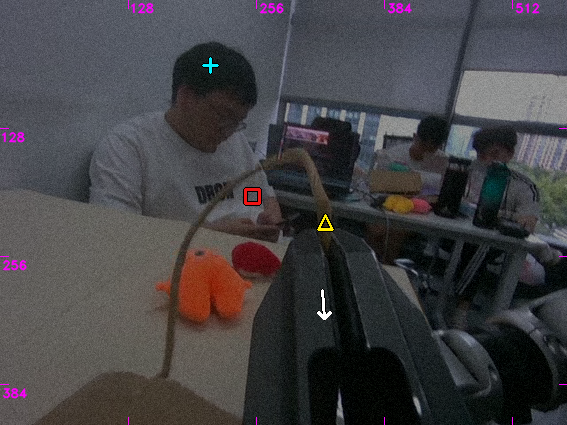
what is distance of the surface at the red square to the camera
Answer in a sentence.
The photo places the surface at the red square at a depth of 1015 millimeters.
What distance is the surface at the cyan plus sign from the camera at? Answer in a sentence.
The scene depth at the surface at the cyan plus sign is 809 millimeters.
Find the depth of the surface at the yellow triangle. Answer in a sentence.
The range from the camera to the surface at the yellow triangle is 91 millimeters.
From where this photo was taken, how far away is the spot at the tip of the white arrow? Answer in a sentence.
The camera sees the spot at the tip of the white arrow at a depth of 61 millimeters.
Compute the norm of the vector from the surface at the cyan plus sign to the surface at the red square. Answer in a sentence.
Taking depth into account, the surface at the cyan plus sign and the surface at the red square are 370 millimeters apart.
